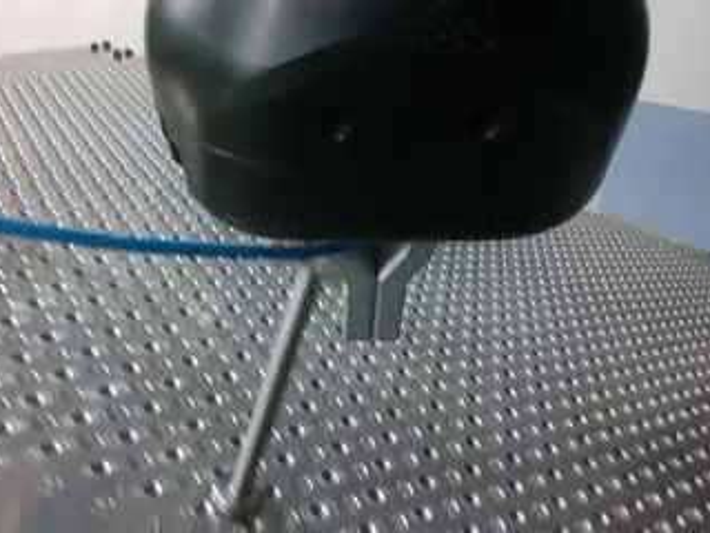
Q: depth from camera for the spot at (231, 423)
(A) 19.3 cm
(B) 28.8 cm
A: (B)
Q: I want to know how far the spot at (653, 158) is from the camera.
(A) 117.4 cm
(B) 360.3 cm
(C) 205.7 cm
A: (A)
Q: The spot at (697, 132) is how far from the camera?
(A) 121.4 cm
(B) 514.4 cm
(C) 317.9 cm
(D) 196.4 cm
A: (A)
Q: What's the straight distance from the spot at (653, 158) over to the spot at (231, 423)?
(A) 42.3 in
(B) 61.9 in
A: (A)
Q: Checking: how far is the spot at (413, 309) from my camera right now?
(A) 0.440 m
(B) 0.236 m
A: (A)
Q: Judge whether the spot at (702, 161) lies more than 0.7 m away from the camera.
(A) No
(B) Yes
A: (B)
